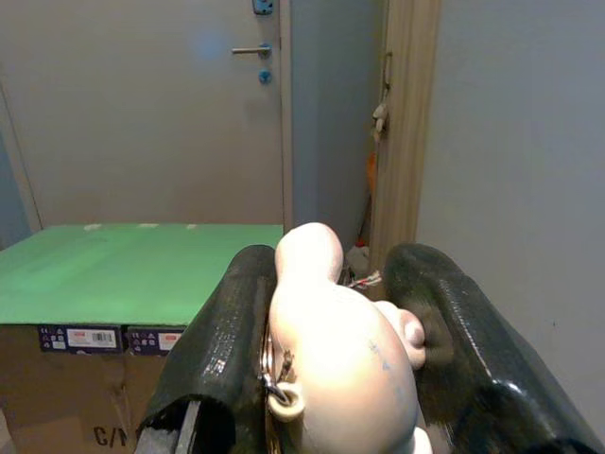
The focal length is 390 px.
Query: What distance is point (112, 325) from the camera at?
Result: about 58.9 centimeters
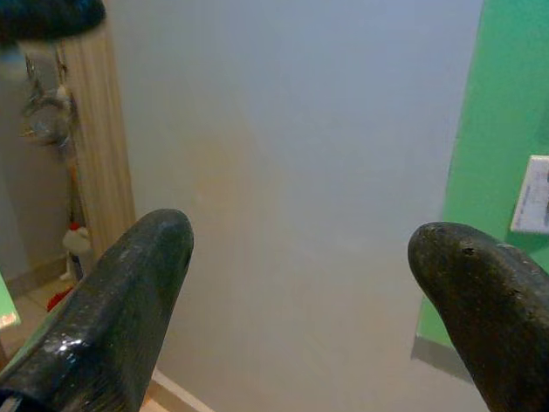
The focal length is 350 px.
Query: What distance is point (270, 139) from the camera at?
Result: about 53.4 centimeters
